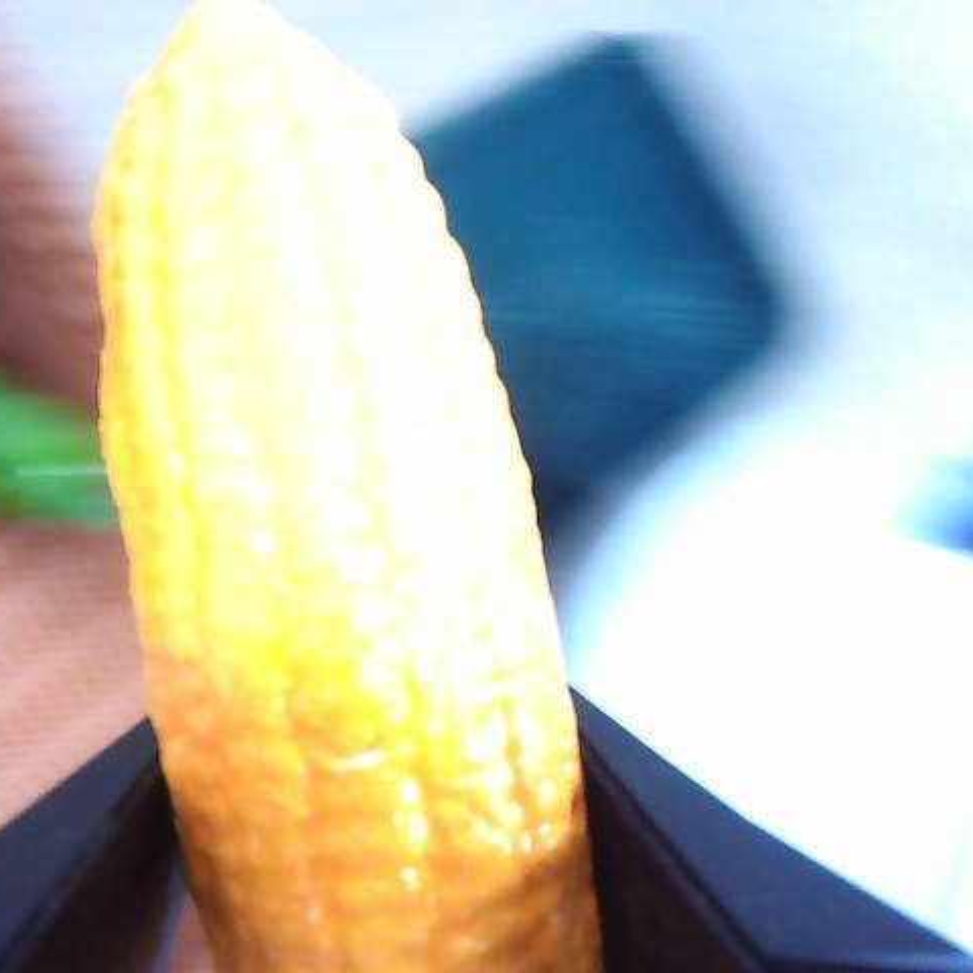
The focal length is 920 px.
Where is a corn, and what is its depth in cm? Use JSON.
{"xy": [365, 718], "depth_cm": 7.9}
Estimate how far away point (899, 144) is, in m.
0.455
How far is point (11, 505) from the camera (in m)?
0.245
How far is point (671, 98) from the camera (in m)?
0.400
